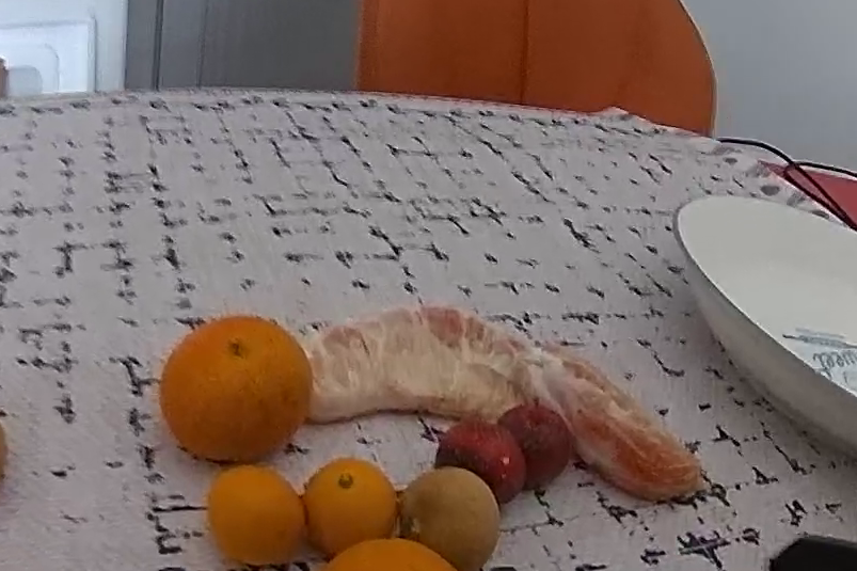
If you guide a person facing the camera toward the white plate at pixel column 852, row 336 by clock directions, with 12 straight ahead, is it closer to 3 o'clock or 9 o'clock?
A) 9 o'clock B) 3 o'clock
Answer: A) 9 o'clock
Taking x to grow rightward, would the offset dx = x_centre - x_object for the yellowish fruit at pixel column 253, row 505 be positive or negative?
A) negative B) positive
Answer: B) positive
